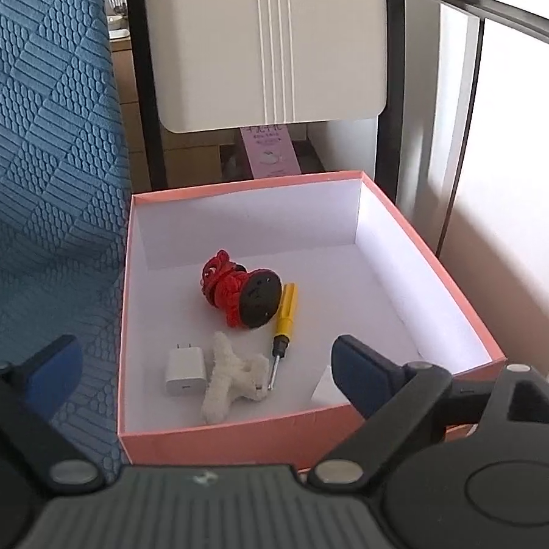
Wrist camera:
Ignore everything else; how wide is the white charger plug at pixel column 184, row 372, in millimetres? 43 mm
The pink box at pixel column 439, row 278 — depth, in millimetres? 432 mm
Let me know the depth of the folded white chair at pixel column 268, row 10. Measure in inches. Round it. 18 in
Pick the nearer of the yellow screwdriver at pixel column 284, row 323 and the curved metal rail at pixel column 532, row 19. the curved metal rail
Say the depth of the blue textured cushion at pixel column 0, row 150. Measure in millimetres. 539 mm
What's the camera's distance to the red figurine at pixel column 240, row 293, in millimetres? 505 mm
